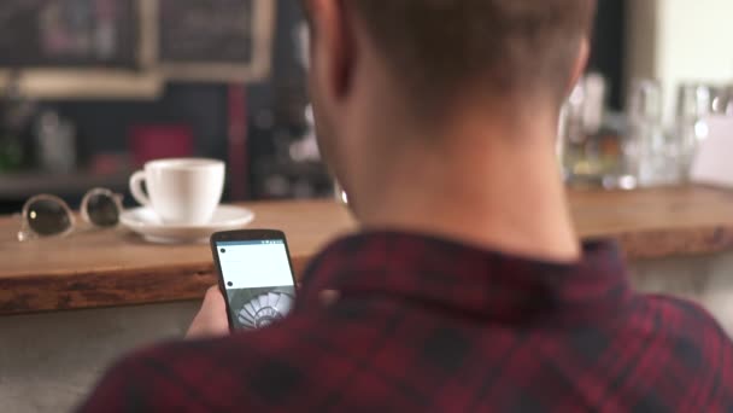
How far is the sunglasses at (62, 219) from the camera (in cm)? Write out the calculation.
Endpoints: (21, 220), (123, 206)
Real size ≈ 11.6 cm
Apparent size = sqrt((123 - 21)^2 + (220 - 206)^2) = 103 px
Focal length ≈ 1650 px
Distance = focal length * real size / apparent size = 1650 * 11.6 / 103 = 185.8 cm
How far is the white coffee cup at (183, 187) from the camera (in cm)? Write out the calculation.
Endpoints: (128, 186), (224, 186)
Real size ≈ 10.7 cm
Apparent size = 224 - 128 = 96 px
Distance = focal length * real size / apparent size = 1650 * 10.7 / 96 = 183.9 cm
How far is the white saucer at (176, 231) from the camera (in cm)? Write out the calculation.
Endpoints: (120, 223), (253, 220)
Real size ≈ 14.8 cm
Apparent size = sqrt((253 - 120)^2 + (223 - 220)^2) = 133 px
Distance = focal length * real size / apparent size = 1650 * 14.8 / 133 = 183.6 cm
